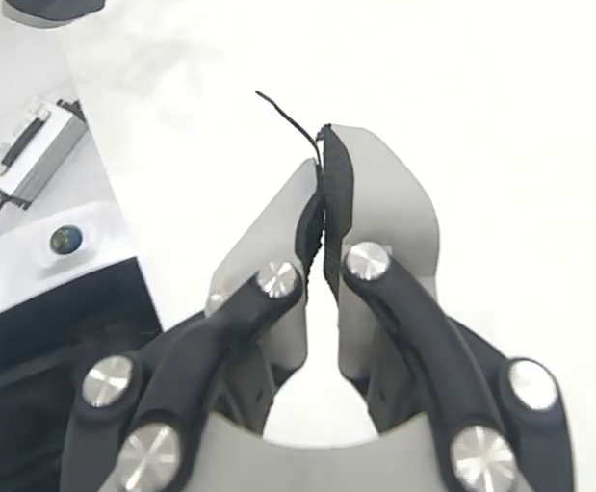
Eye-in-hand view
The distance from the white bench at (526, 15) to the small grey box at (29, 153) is 96.4 cm.
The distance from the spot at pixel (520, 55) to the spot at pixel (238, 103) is 23.9 cm.
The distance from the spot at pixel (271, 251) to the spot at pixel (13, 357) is 77.7 cm.
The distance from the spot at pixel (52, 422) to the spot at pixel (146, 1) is 60.1 cm.
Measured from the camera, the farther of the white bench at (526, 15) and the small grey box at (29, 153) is the small grey box.
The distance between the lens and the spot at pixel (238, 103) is 35.8 cm.
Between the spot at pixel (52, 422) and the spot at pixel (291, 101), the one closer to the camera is the spot at pixel (291, 101).
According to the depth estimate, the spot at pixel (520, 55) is 30.4 cm from the camera.
